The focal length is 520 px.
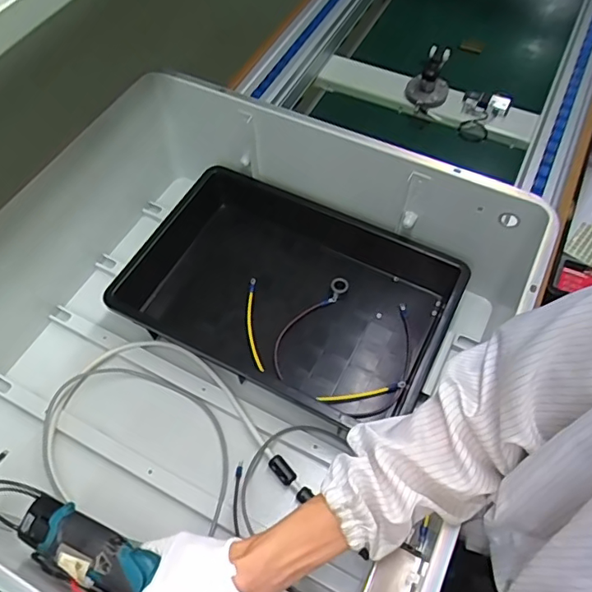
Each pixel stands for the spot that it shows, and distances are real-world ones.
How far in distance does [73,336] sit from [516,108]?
3.564 feet

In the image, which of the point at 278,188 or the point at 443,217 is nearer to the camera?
the point at 443,217

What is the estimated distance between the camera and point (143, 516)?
66.3cm

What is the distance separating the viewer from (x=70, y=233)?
2.774ft

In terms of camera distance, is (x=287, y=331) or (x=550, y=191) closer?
(x=287, y=331)

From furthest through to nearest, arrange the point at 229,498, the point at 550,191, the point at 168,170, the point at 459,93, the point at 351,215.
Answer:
the point at 459,93 → the point at 550,191 → the point at 168,170 → the point at 351,215 → the point at 229,498

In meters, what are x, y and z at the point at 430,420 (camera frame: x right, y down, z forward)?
(0.111, 0.103, 0.430)

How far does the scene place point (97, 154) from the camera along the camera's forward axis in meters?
0.827

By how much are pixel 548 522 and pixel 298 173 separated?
57.4 centimetres

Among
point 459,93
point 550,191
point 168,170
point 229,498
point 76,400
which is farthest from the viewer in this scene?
point 459,93

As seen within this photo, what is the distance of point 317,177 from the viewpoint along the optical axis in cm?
78.1

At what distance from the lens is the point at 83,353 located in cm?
76.8

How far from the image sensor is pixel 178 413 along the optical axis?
0.723 m

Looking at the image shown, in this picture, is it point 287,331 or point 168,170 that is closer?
point 287,331

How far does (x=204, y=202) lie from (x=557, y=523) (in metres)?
0.682

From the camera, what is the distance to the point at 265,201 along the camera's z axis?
833 mm

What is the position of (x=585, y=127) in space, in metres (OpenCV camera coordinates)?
(0.606, -0.353, 1.090)

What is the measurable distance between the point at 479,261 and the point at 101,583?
60.0 cm

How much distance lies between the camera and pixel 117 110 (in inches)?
31.36

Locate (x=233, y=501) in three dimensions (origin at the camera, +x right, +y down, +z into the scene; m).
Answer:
(-0.078, 0.257, 0.654)

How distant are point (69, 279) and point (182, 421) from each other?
32.0 centimetres

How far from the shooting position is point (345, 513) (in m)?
0.422

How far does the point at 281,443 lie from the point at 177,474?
0.458 ft
